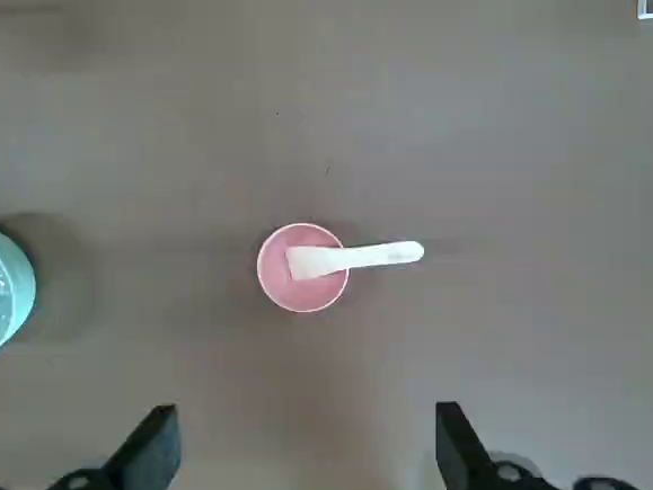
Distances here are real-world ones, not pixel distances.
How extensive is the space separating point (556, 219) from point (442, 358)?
255mm

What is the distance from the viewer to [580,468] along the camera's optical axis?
0.657 meters

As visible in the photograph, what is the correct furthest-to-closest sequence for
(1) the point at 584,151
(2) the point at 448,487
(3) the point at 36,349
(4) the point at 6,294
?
(3) the point at 36,349 > (4) the point at 6,294 > (1) the point at 584,151 > (2) the point at 448,487

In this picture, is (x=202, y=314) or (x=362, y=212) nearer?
(x=362, y=212)

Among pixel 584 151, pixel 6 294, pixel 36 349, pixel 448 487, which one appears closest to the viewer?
pixel 448 487

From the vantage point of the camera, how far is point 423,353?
2.101ft

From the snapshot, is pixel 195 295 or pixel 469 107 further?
pixel 195 295

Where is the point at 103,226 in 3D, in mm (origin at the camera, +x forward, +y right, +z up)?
(635, -322, 26)

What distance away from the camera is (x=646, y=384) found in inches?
24.64

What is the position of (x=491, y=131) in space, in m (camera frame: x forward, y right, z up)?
(0.577, 0.219, 0.151)

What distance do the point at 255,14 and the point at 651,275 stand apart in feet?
2.117

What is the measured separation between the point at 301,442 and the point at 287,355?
0.148 meters

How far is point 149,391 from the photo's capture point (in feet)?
2.226

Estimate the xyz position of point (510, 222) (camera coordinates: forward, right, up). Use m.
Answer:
(0.597, 0.254, 0.031)

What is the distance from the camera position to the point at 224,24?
575mm

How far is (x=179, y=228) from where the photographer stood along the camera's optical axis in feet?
2.060

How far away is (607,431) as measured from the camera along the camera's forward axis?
2.110ft

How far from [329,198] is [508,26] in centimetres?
31.6

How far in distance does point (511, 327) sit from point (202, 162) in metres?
0.498

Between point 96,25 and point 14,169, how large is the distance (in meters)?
0.235

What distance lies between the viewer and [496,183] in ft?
1.932

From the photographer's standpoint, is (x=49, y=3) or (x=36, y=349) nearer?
(x=49, y=3)

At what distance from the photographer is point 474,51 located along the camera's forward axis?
56.0cm
